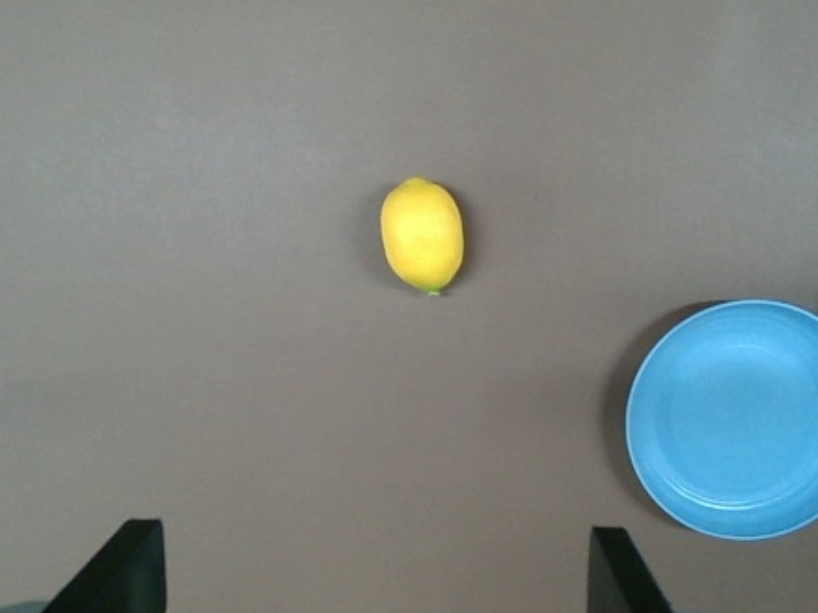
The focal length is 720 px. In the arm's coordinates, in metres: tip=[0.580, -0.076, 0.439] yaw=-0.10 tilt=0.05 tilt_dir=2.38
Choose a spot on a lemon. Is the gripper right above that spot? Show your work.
Lemon: pixel (420, 215)
Where the gripper would land: (431, 331)
Error right in the picture ≈ -0.006 m
Error up in the picture ≈ 0.095 m
Picture right, in the arm's axes = (cos(yaw), sin(yaw)) = (cos(-0.10), sin(-0.10)) = (0.995, -0.100)
Picture up, in the arm's axes = (-sin(yaw), cos(yaw)) = (0.100, 0.995)
Move = error right × picture right + error up × picture up = -0.006 × (0.995, -0.100) + 0.095 × (0.100, 0.995) = (0.004, 0.095) m
Target = tip + move = (0.580, -0.076) + (0.004, 0.095) = (0.584, 0.019) m
Distance to move = √(0.004² + 0.095²) = 0.095 m
Lined up (within 0.02 m)? 0.095 ≥ 0.02, so no
